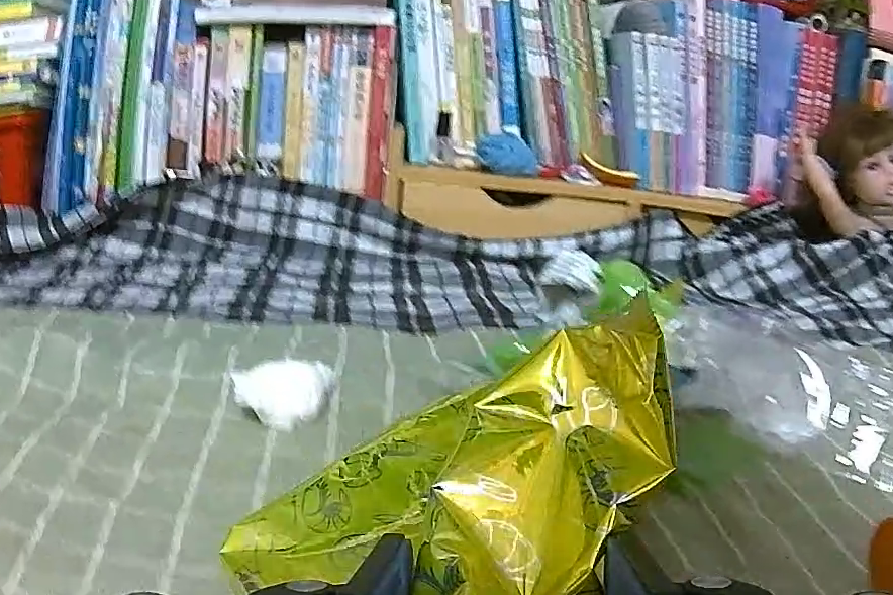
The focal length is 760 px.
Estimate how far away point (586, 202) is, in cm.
76.0
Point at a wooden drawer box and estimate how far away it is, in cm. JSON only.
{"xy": [519, 203], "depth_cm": 75.0}
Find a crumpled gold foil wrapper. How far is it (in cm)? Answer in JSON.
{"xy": [509, 481], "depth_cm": 15.1}
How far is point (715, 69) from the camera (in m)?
0.761
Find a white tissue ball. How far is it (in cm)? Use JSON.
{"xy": [282, 392], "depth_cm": 36.3}
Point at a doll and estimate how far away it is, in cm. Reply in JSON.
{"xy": [888, 183], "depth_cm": 67.8}
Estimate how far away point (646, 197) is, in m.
0.770
